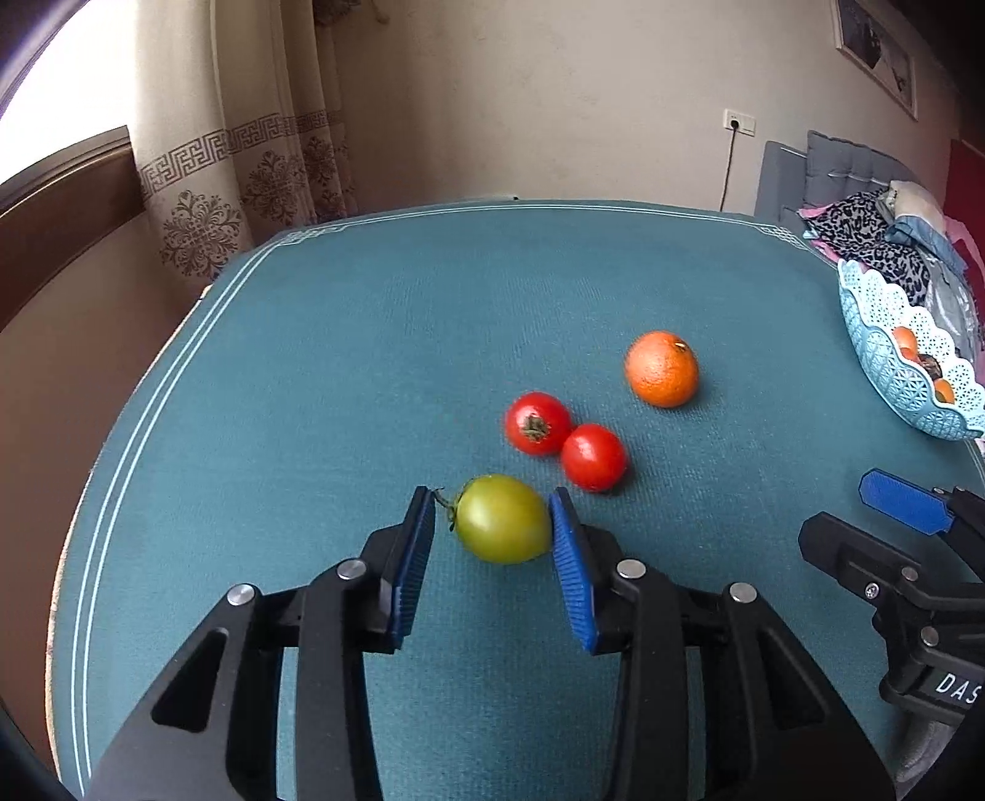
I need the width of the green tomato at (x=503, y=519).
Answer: My estimate is 29 millimeters.
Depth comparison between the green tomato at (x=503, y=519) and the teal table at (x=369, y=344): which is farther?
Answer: My answer is the teal table.
